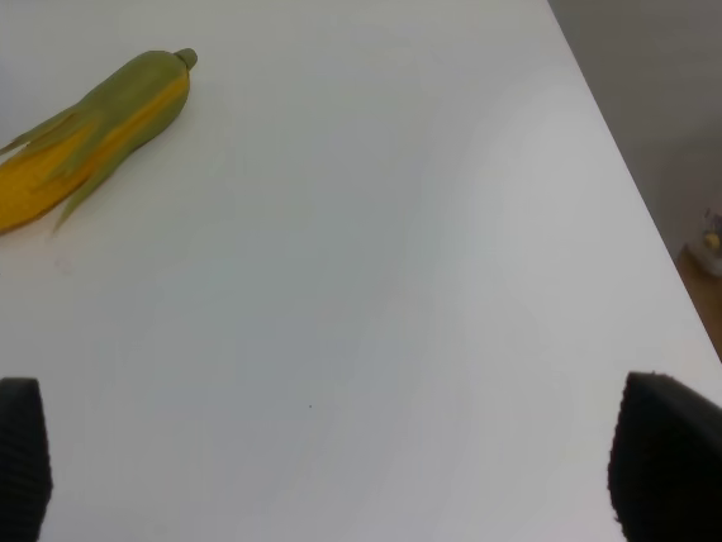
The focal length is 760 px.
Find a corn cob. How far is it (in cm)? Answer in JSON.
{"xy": [72, 152], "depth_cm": 48.1}
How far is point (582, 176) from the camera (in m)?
0.524
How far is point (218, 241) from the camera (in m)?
0.485
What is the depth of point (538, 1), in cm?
65.4
